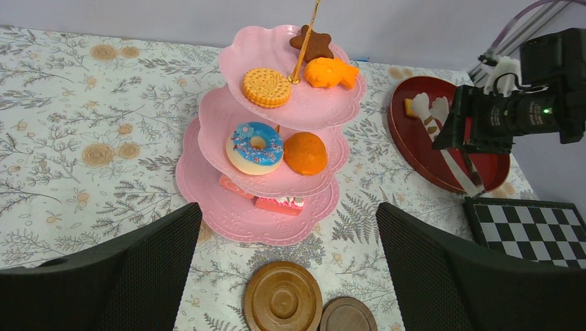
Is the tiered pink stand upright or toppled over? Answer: Upright
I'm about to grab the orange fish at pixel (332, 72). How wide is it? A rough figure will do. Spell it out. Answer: three centimetres
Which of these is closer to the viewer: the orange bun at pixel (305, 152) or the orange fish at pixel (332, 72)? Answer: the orange fish
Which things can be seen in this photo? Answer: A tiered pink stand holding toy-like treats, a red dish, a black robot gripper, two round brown objects and a black-and-white checked item on a patterned tablecloth.
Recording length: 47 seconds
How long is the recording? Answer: 47 seconds
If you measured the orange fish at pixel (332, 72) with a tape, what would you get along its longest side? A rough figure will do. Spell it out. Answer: six centimetres
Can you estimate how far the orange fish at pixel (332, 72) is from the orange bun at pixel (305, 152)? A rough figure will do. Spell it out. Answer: eleven centimetres
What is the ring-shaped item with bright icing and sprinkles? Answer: A doughnut
